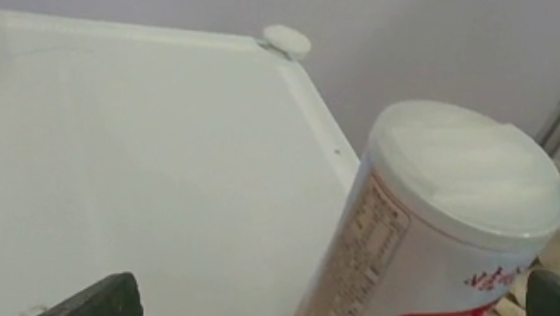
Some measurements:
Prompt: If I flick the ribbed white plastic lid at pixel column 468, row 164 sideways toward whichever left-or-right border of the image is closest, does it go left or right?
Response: right

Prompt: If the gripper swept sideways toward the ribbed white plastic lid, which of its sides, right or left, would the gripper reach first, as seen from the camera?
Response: left

